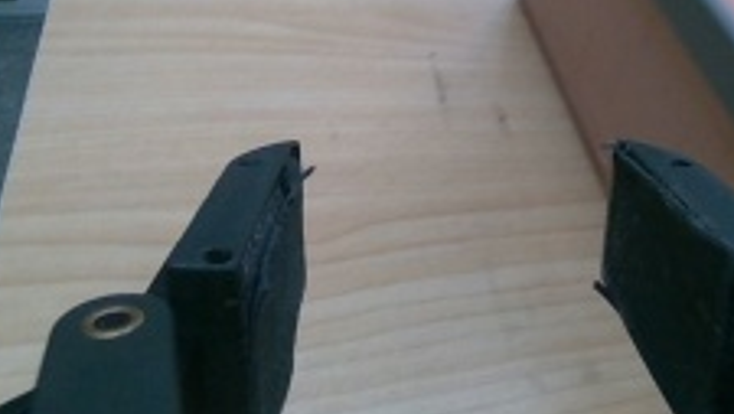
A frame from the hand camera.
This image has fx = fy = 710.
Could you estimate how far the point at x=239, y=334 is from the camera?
It's roughly 7.3 centimeters from the lens.
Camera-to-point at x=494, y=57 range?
Depth: 28.3 centimeters.
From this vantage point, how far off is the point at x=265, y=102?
The camera is 25.4 centimeters from the point at x=265, y=102.
